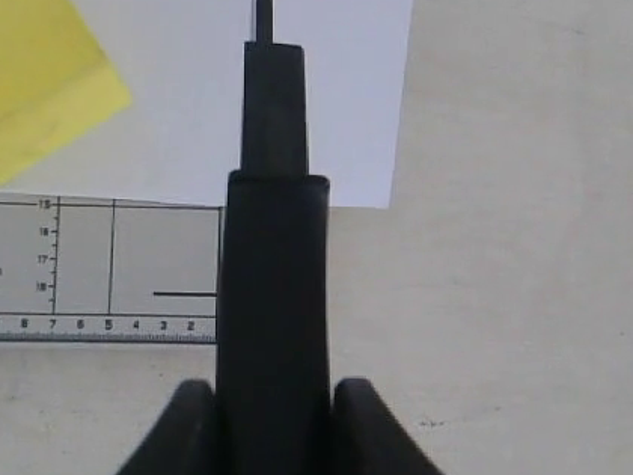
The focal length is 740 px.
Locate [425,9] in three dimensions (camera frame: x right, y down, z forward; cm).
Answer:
(4.7, -9.8, 32.5)

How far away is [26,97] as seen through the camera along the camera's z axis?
21.1cm

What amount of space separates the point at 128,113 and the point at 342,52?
9.9 cm

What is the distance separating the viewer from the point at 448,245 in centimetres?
31.9

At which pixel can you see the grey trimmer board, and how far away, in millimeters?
(23, 269), 267 millimeters

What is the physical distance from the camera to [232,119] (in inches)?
10.86

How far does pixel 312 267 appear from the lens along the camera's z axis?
105mm

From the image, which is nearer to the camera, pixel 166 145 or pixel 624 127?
pixel 166 145

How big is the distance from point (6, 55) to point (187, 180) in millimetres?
81

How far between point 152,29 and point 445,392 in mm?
187

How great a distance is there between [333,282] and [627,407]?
13.3 centimetres

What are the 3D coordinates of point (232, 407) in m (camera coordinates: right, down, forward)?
(-0.011, 0.023, 0.101)

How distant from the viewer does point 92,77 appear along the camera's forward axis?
0.224 metres

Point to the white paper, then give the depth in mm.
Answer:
(174, 56), 276 mm

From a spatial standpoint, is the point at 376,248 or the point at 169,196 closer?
the point at 169,196

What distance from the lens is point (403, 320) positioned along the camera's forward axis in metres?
0.315

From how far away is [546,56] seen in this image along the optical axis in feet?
1.074

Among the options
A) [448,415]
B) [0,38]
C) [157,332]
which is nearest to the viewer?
[0,38]

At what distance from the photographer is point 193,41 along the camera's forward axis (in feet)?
0.907
